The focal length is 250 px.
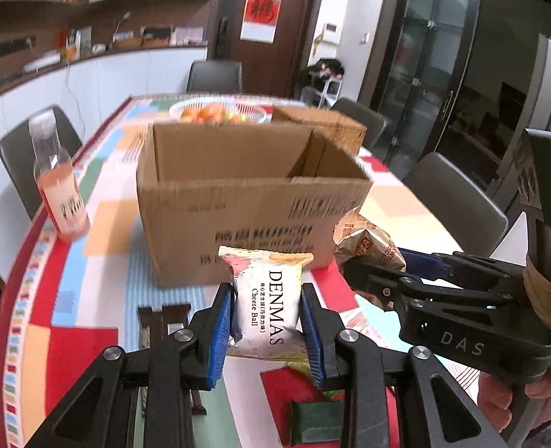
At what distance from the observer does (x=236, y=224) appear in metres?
0.226

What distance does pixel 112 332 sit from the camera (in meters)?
0.209

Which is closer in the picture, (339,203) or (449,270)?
(449,270)

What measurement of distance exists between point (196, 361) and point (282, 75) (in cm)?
270.4

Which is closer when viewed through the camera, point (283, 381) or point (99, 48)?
point (283, 381)

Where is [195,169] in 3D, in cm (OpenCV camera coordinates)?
(-11.2, -7.8, 32.7)

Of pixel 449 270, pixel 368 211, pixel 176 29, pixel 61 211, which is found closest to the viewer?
pixel 449 270

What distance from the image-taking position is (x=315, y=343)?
3.07 inches

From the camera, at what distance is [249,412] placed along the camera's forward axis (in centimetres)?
18.4

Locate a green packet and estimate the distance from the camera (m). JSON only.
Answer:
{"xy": [314, 421], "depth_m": 0.176}

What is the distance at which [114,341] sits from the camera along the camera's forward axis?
203mm

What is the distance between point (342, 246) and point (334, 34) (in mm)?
2607

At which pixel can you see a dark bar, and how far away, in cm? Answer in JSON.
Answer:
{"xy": [165, 315], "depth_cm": 23.2}

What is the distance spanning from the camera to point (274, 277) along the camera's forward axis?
0.109 meters

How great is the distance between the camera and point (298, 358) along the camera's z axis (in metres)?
0.105

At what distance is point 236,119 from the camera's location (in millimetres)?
589

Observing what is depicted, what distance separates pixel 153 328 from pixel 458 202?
0.781 meters

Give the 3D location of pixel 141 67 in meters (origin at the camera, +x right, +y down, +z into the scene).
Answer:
(-1.017, -1.217, 1.391)

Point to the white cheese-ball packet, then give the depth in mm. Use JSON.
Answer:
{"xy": [264, 307], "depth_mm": 99}

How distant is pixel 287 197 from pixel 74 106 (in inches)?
66.35
